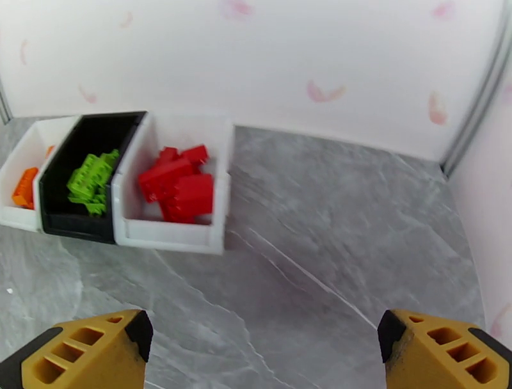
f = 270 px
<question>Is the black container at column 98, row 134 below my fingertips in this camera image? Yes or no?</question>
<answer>No.</answer>
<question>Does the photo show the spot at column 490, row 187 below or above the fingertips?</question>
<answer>Above.</answer>
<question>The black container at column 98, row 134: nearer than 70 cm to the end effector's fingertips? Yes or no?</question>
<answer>Yes.</answer>
